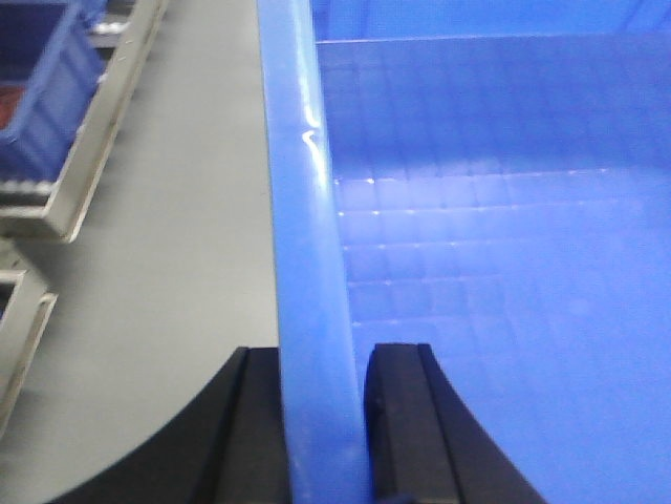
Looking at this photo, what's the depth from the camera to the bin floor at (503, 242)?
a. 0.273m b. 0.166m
a
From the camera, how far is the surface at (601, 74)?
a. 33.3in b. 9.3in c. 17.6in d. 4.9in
c
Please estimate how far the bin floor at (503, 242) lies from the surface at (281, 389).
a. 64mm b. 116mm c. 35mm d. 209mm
d
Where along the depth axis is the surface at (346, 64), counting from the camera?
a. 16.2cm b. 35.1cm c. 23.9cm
b
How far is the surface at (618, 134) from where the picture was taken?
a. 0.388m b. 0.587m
a
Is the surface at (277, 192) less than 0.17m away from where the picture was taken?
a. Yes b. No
a
